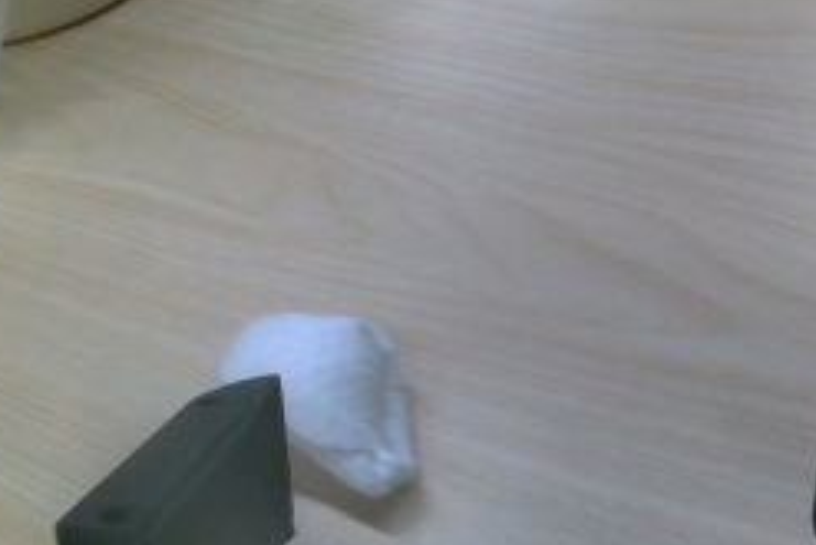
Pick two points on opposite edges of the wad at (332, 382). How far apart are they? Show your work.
Real size ≈ 4.4 cm
Opposite edges: (259, 319), (416, 455)
Size in the image = sqrt((416 - 259)^2 + (455 - 319)^2) = 208 px
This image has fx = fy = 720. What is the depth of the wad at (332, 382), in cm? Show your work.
Distance = focal length * real size / size in the image = 720 * 4.4 / 208 = 15.2 cm
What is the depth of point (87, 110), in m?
0.231
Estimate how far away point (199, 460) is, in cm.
7.6
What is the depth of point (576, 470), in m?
0.151
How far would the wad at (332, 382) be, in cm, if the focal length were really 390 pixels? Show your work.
Distance = focal length * real size / size in the image = 390 * 4.4 / 208 = 8.3 cm
